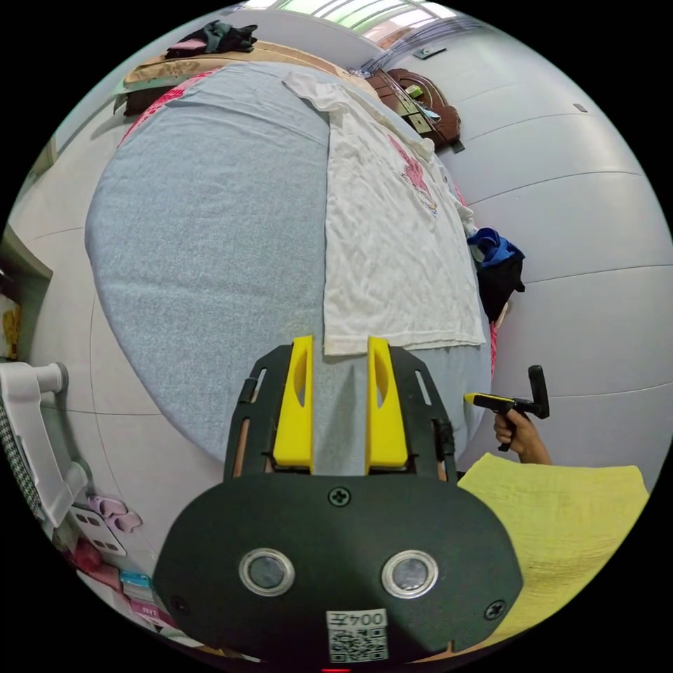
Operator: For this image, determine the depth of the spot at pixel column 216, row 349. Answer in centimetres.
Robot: About 15.6 centimetres.
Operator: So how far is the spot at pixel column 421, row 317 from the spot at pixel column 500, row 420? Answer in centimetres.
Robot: About 35.2 centimetres.
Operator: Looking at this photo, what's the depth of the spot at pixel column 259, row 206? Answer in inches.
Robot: About 7.2 inches.
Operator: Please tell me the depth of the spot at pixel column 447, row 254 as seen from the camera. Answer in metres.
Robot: About 0.509 metres.
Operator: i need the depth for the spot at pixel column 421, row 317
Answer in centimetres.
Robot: About 36.6 centimetres.
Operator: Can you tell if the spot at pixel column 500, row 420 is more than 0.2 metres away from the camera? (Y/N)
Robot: Y.
